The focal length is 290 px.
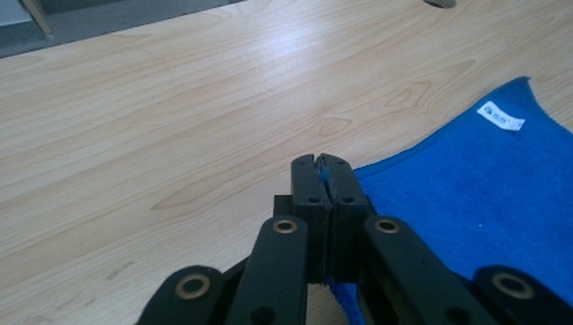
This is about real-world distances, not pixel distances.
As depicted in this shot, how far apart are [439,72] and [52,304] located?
0.34 meters

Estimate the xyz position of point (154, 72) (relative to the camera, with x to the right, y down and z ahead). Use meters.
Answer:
(-0.109, -0.074, 0.241)

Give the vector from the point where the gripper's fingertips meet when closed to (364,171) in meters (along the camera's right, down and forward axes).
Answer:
(0.045, -0.001, 0.094)

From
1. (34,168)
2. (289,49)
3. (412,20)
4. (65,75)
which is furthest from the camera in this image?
(412,20)

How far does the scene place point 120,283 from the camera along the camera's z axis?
0.15 meters

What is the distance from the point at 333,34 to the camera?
296 millimetres

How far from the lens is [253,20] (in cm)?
29.5

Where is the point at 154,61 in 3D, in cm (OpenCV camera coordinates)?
(-11.2, -8.6, 24.8)

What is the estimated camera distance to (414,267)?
0.06m

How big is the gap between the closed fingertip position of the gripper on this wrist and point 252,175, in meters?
0.09

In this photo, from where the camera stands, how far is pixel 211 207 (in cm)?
18.3

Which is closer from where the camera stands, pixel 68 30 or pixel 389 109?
pixel 389 109

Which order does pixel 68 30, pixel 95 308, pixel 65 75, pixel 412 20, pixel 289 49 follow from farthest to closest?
pixel 68 30, pixel 412 20, pixel 289 49, pixel 65 75, pixel 95 308

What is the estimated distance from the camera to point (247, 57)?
26.4 cm

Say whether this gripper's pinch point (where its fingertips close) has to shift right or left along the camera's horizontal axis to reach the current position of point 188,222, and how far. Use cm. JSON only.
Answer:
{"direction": "left", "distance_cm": 6.9}

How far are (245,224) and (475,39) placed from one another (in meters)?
0.32

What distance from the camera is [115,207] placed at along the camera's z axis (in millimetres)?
176

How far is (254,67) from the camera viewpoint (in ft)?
0.84

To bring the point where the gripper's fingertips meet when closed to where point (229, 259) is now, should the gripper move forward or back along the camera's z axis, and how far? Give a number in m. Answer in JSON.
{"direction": "forward", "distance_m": 0.054}

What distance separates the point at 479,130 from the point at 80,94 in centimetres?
31.7

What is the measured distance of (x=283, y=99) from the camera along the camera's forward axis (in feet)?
0.79

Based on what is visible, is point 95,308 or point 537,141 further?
point 537,141

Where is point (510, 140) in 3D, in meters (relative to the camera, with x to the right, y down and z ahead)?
(0.183, -0.018, 0.239)

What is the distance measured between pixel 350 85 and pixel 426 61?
0.307 feet

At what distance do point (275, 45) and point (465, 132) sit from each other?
0.18 meters

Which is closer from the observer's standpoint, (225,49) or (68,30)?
(225,49)

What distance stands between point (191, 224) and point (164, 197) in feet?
0.09
